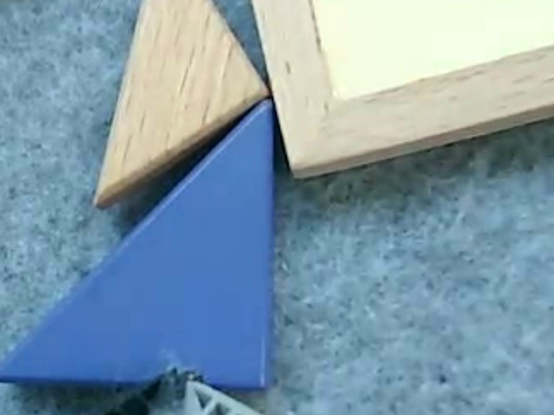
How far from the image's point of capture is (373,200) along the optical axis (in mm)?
130

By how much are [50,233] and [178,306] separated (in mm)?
30

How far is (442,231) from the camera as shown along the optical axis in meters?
0.128

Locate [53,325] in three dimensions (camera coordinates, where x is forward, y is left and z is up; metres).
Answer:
(0.120, 0.036, -0.019)

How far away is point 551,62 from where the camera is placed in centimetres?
12.1

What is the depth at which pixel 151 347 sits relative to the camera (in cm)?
11.9

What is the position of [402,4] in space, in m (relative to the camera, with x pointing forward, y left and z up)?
(0.131, -0.020, 0.033)

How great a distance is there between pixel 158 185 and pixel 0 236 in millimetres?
30

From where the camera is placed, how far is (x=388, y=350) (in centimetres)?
12.6

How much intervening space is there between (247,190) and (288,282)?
0.058 ft

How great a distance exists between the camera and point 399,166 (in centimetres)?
13.0

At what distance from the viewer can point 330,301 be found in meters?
0.128

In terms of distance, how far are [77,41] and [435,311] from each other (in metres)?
0.077

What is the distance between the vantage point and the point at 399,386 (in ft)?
0.411

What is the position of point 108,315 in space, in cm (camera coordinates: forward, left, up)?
(12.0, 2.7, -1.7)

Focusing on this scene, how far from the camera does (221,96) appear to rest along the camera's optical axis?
0.125m

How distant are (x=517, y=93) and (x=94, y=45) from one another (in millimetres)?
71
